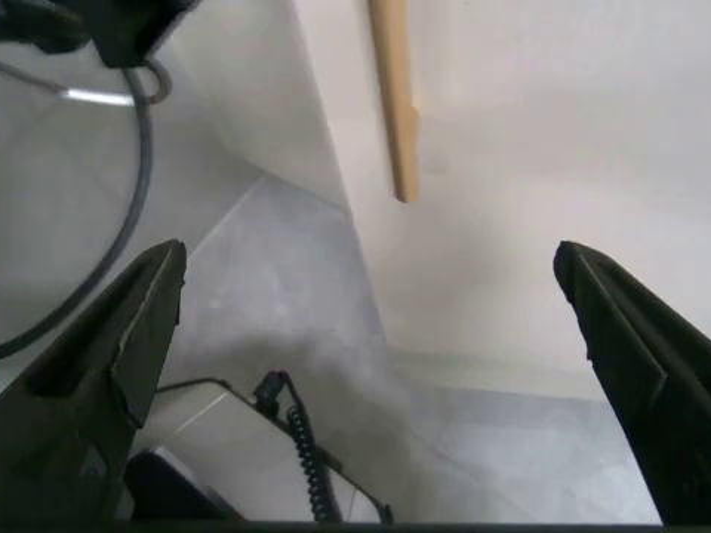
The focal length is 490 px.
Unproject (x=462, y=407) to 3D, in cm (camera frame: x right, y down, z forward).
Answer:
(15.8, 20.9, 72.1)

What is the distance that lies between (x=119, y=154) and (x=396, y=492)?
24.92 inches

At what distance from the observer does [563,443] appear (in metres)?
0.671

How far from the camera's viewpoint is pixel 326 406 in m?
0.771

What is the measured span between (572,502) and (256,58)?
2.279ft

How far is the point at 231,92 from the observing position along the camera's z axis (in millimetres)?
696

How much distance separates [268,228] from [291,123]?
0.273 m

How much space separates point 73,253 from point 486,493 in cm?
69.4

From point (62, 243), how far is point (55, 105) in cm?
20.5

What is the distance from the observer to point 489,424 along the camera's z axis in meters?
0.703

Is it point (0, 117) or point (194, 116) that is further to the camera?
point (194, 116)

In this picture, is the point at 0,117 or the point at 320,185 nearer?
the point at 0,117

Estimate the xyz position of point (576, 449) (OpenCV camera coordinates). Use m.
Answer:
(0.299, 0.247, 0.664)

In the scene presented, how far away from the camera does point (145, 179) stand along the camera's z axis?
755 mm

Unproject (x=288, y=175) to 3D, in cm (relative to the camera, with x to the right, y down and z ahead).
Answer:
(-12.1, -16.5, 87.7)

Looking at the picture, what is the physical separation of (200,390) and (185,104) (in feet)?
1.429

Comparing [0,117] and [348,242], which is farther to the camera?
[348,242]

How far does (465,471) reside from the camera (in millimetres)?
686

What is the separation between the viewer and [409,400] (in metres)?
0.743

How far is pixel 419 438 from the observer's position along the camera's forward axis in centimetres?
71.7

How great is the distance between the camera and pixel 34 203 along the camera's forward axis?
637 mm
